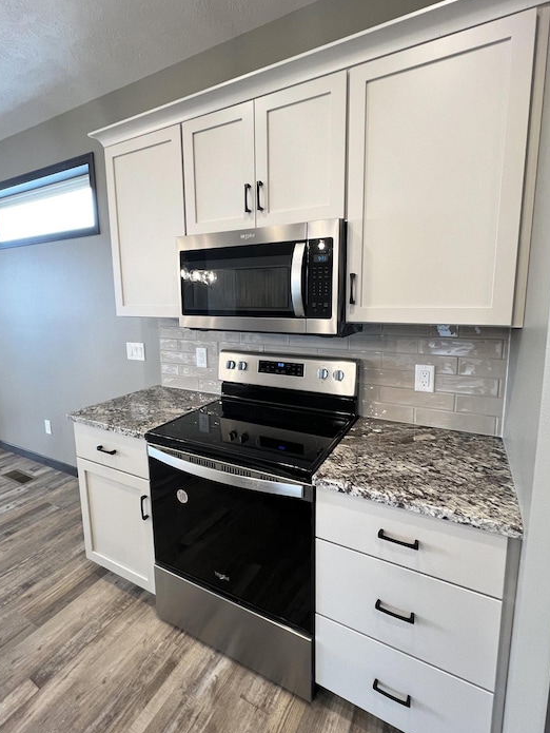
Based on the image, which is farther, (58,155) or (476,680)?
(58,155)

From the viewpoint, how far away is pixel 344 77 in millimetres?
1188

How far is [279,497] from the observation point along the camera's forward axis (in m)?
1.25

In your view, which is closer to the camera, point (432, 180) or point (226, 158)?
point (432, 180)

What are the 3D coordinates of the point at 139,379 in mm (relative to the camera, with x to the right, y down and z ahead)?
(-906, 73, 2409)

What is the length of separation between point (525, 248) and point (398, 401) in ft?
2.42

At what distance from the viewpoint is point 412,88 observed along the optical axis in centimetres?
112

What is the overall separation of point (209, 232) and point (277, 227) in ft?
1.16

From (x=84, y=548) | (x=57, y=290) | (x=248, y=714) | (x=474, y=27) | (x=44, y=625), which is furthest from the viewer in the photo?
(x=57, y=290)

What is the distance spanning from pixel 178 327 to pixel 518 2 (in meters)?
1.84

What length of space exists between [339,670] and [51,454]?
2809mm

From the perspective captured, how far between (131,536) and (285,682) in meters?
0.86

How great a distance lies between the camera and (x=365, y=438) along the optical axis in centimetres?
145

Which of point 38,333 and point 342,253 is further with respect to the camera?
point 38,333

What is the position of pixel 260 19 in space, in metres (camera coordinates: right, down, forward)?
(-0.07, -1.57, 1.56)

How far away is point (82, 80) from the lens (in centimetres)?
194

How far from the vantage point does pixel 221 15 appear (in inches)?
59.7

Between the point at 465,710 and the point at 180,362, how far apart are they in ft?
5.94

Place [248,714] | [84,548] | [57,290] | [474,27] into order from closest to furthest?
[474,27], [248,714], [84,548], [57,290]

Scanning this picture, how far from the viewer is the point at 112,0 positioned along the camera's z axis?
139cm

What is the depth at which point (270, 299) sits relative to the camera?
4.75ft

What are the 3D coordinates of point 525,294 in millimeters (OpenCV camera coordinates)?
(730, -216, 1102)

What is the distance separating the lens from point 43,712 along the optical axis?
53.8 inches
